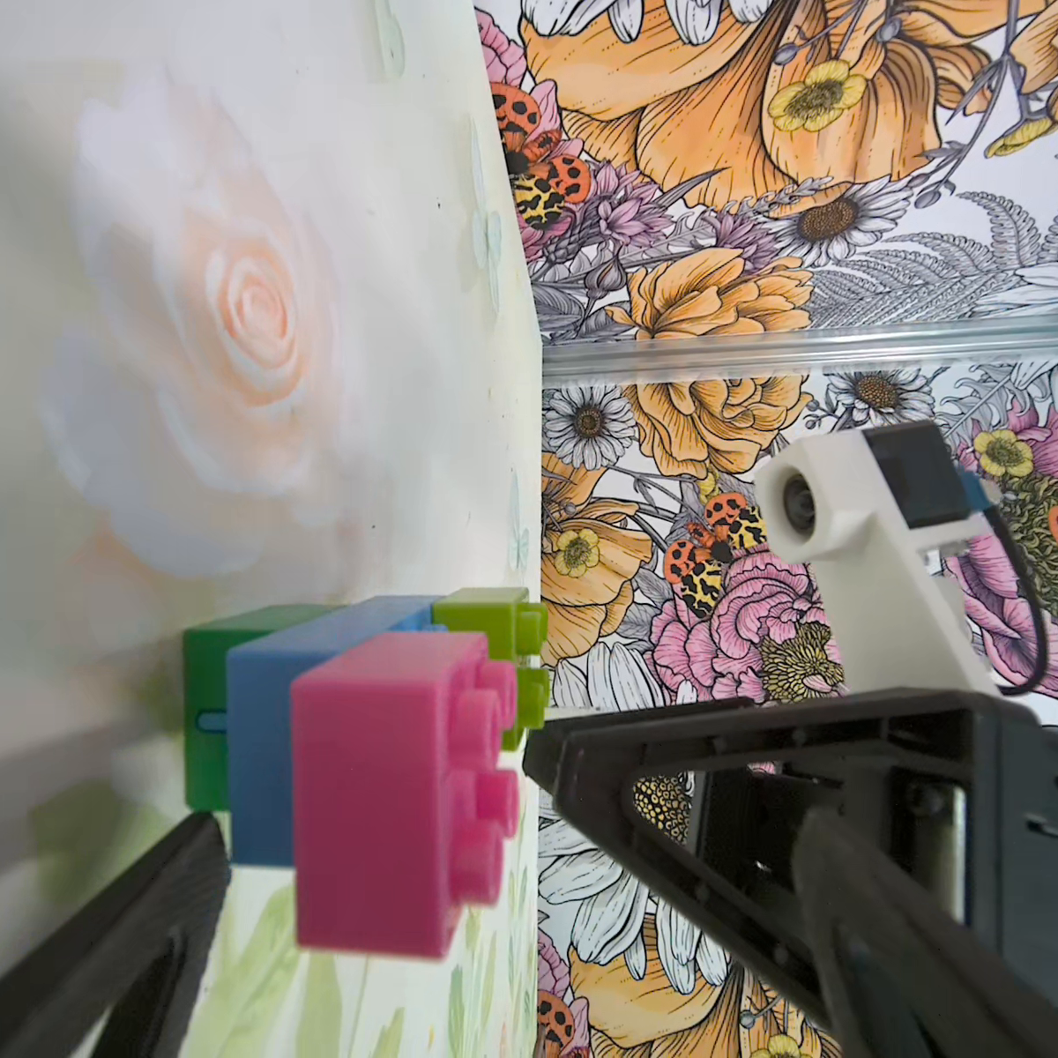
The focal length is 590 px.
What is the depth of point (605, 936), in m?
0.646
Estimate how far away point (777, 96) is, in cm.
44.8
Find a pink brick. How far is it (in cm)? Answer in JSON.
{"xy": [402, 711], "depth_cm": 7.9}
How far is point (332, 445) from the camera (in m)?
0.148
